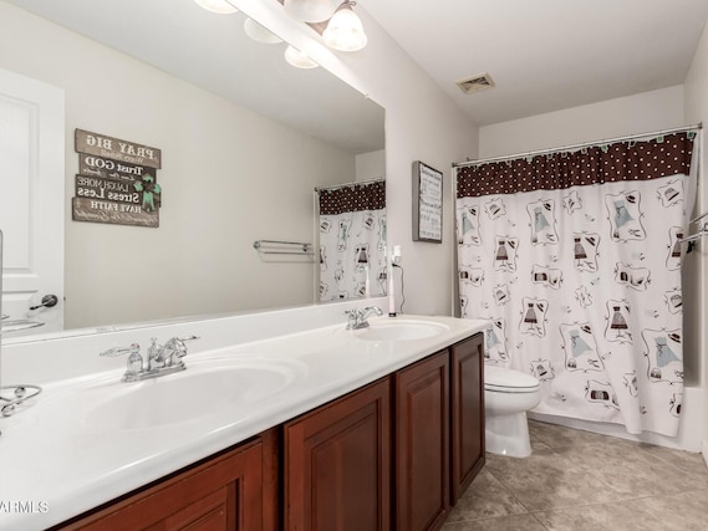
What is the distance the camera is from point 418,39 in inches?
85.6

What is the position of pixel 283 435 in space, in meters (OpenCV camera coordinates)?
(-0.14, 0.34, 0.77)

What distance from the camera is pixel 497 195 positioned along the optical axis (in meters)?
2.74

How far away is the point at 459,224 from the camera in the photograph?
2873 millimetres

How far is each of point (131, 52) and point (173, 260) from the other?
1.89 ft

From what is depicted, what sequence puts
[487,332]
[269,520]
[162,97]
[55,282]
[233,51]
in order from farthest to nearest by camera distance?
[487,332], [233,51], [162,97], [55,282], [269,520]

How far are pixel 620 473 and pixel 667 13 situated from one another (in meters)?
2.34

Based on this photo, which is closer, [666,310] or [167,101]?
[167,101]

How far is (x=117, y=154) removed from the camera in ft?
3.39

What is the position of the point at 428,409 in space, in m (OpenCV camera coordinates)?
(0.26, 0.50, 1.35)

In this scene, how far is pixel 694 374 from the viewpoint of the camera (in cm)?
234

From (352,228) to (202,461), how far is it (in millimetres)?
1375

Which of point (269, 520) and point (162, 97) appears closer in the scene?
point (269, 520)

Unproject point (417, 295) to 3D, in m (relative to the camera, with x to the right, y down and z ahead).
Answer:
(0.39, 0.18, 2.38)

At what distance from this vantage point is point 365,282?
199cm

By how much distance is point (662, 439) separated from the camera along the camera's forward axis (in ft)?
7.42

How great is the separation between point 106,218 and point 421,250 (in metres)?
1.79

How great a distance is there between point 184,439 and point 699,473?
255 cm

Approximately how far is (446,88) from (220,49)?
1862mm

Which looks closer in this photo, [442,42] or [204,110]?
[204,110]

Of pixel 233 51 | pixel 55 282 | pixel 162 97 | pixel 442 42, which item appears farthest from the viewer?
pixel 442 42

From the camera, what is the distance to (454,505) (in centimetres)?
157

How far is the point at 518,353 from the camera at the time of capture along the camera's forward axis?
2.67 meters
